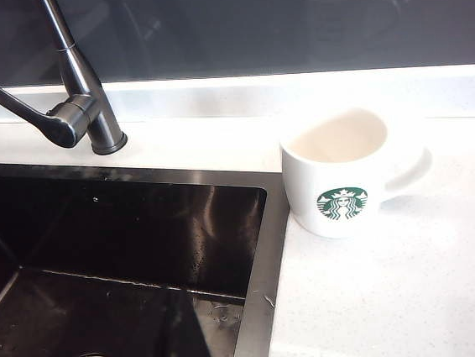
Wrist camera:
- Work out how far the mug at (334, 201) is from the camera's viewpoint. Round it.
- The depth is 30 centimetres.
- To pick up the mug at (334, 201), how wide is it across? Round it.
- The mug at (334, 201): about 9 centimetres.
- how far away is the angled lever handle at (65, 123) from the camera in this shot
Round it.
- It's 42 centimetres away.
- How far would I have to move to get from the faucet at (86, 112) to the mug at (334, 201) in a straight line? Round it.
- Estimated: 30 centimetres.
